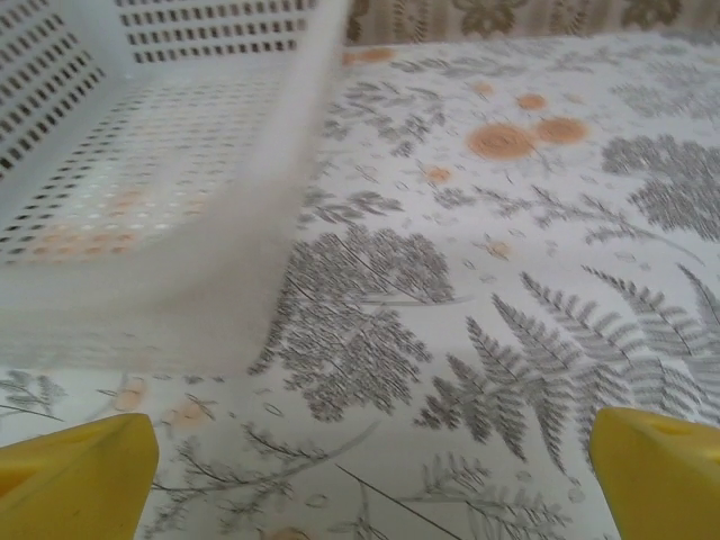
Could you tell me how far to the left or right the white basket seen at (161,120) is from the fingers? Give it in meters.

Left: 0.154 meters.

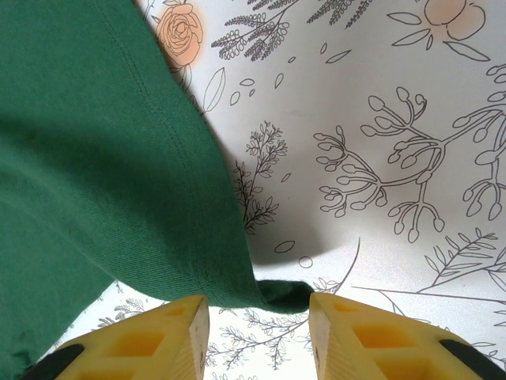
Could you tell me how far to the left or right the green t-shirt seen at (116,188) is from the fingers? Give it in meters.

Left: 0.071 meters.

